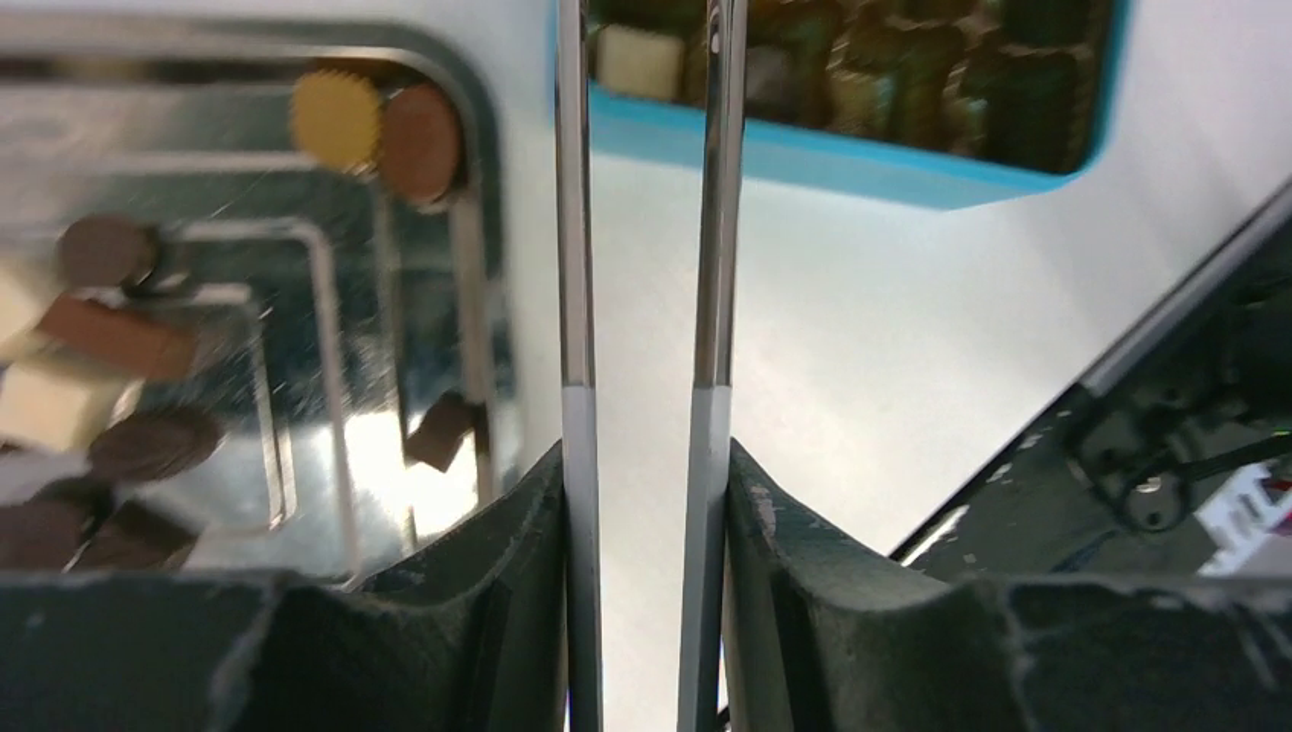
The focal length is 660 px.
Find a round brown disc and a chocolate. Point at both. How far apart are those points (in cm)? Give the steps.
Round brown disc: pixel (419, 122), depth: about 21.6 cm
Chocolate: pixel (159, 443), depth: about 21.2 cm
Gap in the image plane: about 13.4 cm
Depth gap = 21.6 - 21.2 = 0.4 cm
Total distance = sqrt(gap in the image plane^2 + depth gap^2) = sqrt(13.4^2 + 0.4^2) = 13.4 cm
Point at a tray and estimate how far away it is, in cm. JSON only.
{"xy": [343, 282], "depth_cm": 23.1}
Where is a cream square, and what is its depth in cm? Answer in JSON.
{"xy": [639, 57], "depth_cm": 22.1}
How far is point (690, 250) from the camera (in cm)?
25.3
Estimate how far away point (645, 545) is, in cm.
26.3
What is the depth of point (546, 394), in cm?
24.9
